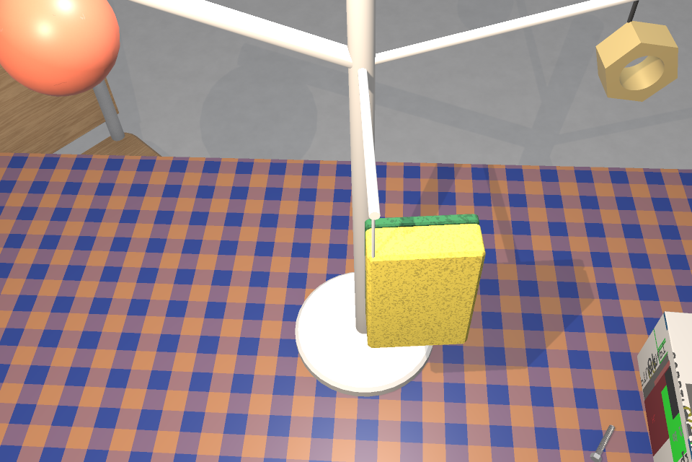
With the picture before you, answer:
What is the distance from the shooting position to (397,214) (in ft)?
2.411

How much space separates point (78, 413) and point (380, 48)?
2003 mm

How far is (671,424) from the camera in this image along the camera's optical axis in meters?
0.536

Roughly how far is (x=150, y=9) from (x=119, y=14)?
0.113m

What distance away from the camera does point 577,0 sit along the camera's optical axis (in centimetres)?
255.9

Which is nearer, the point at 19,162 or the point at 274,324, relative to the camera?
the point at 274,324

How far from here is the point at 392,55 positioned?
1.314 feet

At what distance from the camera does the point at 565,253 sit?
0.699 meters

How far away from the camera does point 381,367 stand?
61.0cm

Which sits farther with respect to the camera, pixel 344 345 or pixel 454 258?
pixel 344 345

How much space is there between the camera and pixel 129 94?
2299 mm

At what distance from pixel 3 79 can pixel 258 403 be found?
0.924 m

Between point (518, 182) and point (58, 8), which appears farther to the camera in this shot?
point (518, 182)

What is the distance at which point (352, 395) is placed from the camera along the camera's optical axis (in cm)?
60.6

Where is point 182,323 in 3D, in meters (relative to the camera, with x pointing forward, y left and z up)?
(0.660, 0.154, -0.086)

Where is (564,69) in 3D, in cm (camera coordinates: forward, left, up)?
(231.8, -71.8, 53.1)

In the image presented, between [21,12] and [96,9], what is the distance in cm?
3.7
